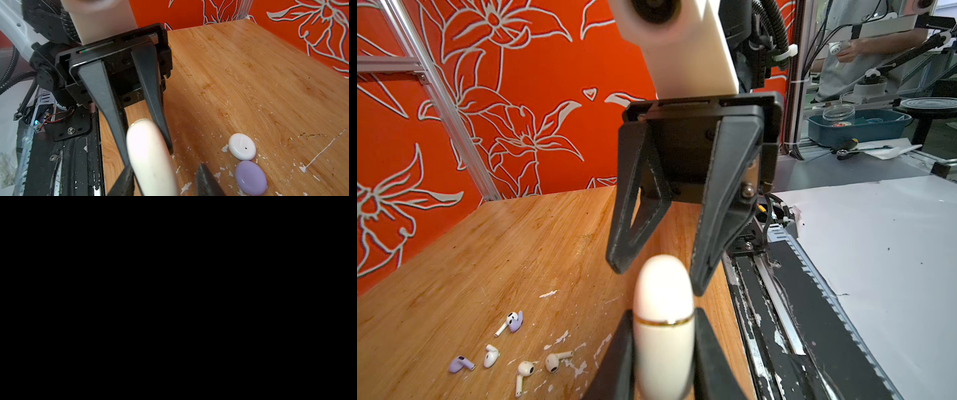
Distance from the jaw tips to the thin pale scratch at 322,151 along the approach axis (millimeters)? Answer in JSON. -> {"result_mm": 167}
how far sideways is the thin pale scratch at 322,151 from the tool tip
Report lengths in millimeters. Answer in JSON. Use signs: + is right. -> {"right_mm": 316}
